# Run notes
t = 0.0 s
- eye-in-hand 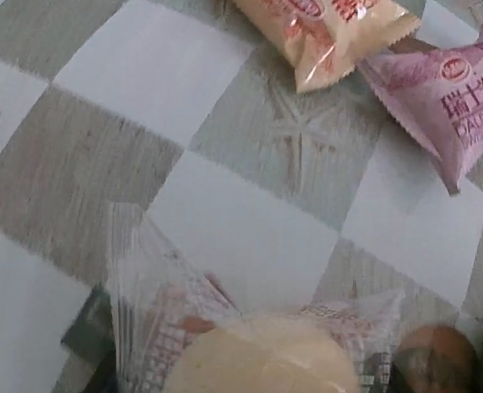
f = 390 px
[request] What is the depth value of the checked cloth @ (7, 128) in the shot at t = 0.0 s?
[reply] About 134 mm.
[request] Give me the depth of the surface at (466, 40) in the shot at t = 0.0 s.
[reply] About 201 mm.
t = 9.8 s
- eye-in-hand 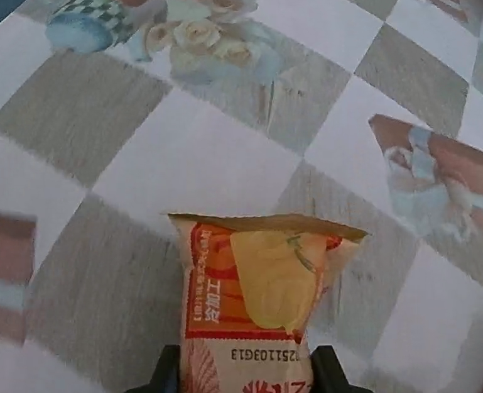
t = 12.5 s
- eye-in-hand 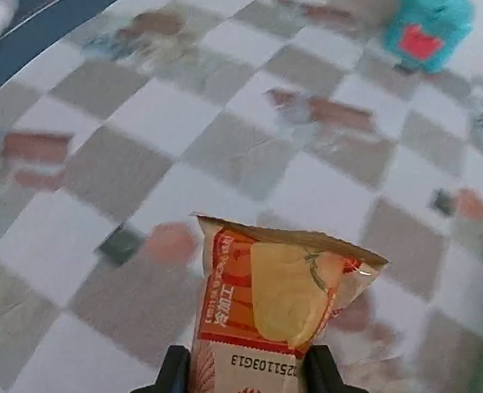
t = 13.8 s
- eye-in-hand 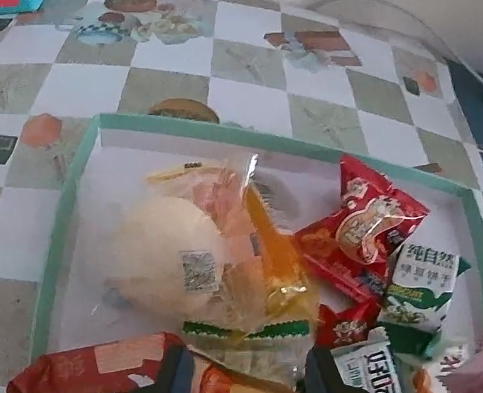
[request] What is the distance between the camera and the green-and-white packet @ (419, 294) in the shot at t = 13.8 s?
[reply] About 209 mm.
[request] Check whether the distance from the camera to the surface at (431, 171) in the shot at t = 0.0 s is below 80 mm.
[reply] No.
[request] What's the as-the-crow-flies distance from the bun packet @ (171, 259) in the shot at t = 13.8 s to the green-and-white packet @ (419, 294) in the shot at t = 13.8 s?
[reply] About 149 mm.
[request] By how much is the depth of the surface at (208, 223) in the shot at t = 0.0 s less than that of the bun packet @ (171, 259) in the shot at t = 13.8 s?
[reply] 21 mm.
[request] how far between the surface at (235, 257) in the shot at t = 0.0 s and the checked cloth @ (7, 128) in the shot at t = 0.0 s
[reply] About 105 mm.
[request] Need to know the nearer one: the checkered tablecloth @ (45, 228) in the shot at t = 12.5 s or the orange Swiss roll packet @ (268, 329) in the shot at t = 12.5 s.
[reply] The orange Swiss roll packet.
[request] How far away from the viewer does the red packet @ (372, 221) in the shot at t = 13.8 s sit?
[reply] About 218 mm.
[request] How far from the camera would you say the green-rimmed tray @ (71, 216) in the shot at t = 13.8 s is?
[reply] About 202 mm.
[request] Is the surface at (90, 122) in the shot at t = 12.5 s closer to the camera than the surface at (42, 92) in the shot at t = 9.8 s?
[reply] No.
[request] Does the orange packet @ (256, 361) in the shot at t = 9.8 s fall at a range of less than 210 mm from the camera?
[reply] Yes.
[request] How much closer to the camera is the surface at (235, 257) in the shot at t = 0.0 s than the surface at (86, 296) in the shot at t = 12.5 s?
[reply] 68 mm.
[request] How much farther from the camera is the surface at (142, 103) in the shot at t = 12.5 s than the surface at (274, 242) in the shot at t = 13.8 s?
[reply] 101 mm.
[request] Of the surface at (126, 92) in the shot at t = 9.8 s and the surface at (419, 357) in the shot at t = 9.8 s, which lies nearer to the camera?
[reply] The surface at (419, 357) in the shot at t = 9.8 s.
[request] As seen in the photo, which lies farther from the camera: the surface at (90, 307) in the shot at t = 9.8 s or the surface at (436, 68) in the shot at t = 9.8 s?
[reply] The surface at (436, 68) in the shot at t = 9.8 s.
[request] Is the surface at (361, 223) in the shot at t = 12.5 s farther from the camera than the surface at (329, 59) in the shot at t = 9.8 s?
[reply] Yes.
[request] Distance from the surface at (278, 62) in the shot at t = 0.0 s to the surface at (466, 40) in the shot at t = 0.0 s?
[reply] About 136 mm.
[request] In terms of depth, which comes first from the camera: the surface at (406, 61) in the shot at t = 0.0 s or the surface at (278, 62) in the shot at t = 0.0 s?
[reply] The surface at (406, 61) in the shot at t = 0.0 s.
